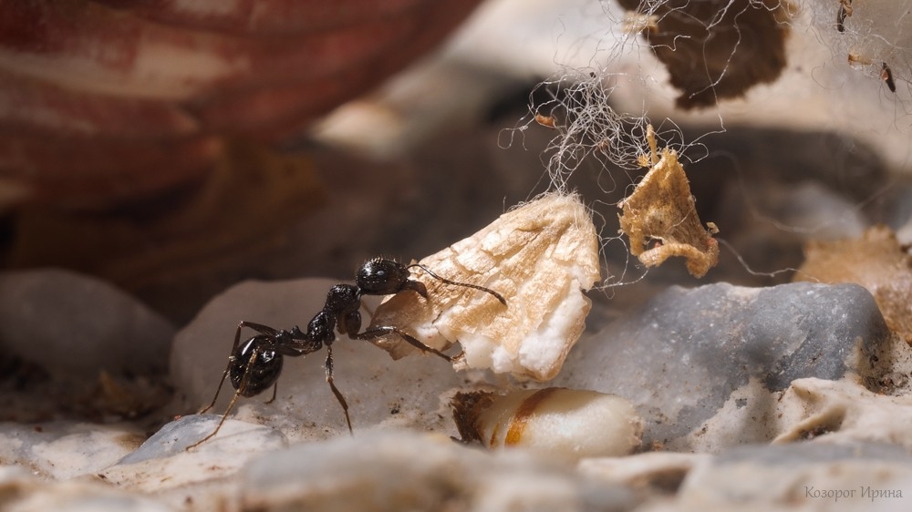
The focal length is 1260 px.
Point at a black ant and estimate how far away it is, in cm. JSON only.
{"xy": [321, 332], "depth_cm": 4.6}
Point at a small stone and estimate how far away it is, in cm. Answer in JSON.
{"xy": [728, 354], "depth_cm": 4.1}
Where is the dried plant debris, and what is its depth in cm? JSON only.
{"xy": [514, 271], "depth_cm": 4.2}
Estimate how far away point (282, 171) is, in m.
0.062
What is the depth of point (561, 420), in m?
0.038
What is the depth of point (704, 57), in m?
0.045
